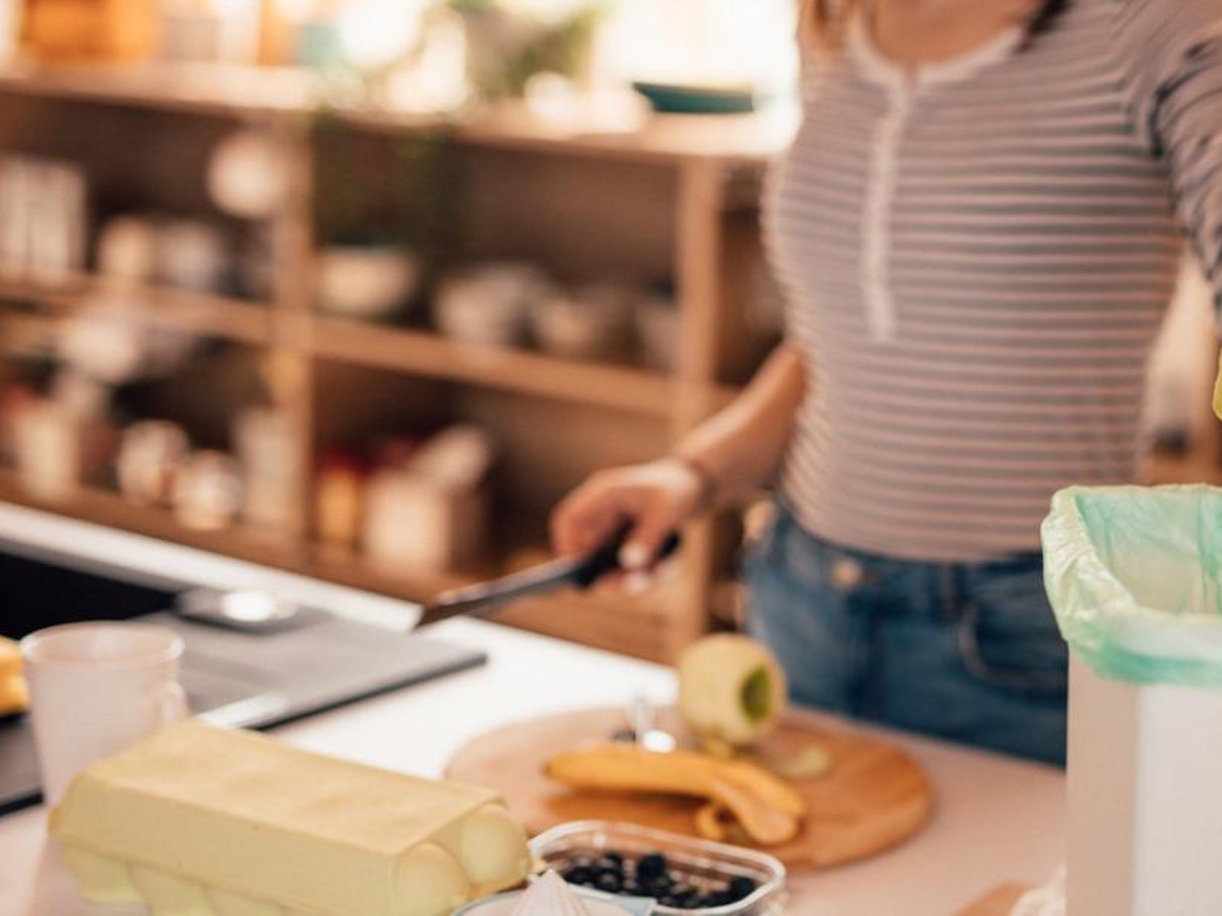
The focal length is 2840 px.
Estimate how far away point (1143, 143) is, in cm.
190.2
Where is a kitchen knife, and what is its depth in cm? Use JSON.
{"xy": [534, 579], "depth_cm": 194.4}
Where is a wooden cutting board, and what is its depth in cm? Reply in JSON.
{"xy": [831, 798], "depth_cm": 177.1}
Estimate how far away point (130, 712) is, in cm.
170.5
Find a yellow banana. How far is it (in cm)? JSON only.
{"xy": [688, 779], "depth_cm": 173.8}
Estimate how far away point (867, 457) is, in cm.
205.2
